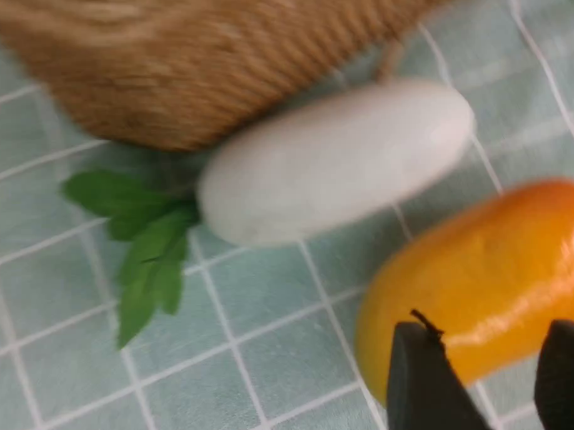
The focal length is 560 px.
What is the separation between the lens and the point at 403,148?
0.236m

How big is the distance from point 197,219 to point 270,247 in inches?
1.48

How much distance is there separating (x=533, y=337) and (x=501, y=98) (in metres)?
0.129

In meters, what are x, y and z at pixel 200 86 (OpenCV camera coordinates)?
(-0.033, -0.049, 0.215)

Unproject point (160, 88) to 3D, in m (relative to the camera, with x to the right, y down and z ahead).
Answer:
(-0.046, -0.046, 0.205)

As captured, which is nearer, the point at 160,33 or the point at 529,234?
the point at 160,33

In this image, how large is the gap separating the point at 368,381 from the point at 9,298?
170 mm

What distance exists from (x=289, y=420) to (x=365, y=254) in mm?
84

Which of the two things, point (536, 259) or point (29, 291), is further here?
point (29, 291)

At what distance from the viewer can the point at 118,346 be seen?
24.8cm

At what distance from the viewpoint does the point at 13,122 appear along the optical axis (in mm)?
283

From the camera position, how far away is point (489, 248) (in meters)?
0.219

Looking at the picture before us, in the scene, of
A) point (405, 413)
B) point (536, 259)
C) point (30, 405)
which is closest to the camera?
point (405, 413)

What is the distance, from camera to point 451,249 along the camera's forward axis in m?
0.224

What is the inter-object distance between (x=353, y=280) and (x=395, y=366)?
0.531 feet

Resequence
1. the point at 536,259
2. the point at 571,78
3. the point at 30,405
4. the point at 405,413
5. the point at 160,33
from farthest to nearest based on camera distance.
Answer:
the point at 571,78 → the point at 30,405 → the point at 536,259 → the point at 160,33 → the point at 405,413

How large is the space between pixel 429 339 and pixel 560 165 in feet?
0.690

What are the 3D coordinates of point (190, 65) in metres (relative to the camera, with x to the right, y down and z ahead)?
(-0.034, -0.053, 0.200)

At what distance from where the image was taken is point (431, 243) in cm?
23.1

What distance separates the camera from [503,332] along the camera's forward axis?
0.210 meters

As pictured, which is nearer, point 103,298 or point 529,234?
point 529,234

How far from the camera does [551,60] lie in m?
0.292

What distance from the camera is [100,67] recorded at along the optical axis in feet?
0.616
